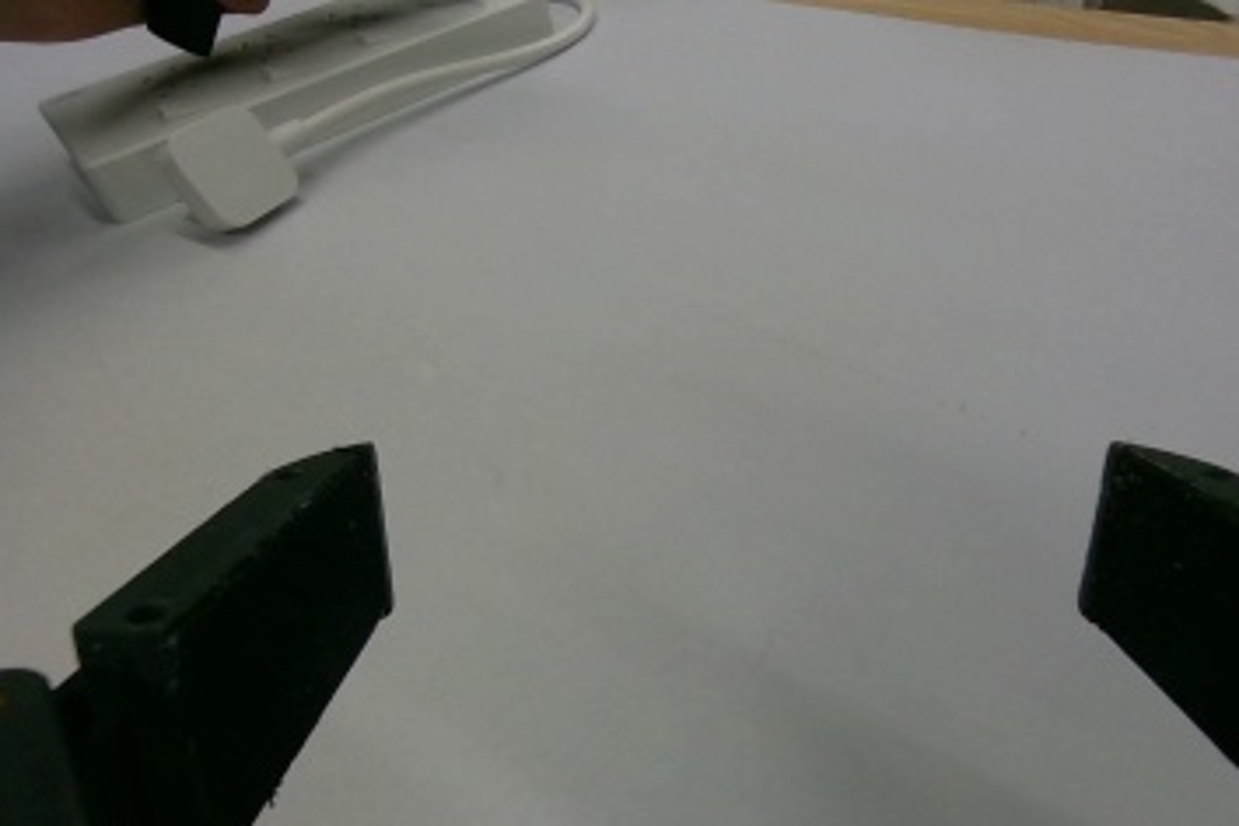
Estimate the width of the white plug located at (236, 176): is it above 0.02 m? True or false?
true
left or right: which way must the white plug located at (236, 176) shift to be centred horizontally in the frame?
right
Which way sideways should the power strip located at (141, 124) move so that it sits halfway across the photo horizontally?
right
